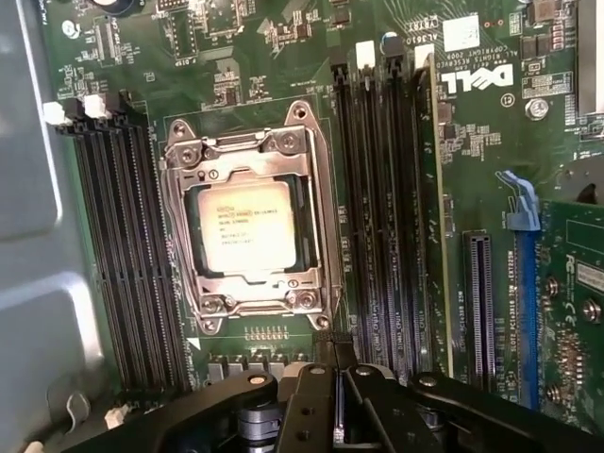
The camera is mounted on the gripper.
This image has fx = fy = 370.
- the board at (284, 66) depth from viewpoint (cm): 15.7
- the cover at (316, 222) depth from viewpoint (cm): 16.1
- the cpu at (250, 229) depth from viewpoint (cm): 16.3
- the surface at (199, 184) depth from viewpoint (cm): 16.5
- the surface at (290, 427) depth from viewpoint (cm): 8.3
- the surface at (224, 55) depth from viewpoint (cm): 16.1
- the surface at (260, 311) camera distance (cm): 17.2
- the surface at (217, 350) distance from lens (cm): 18.4
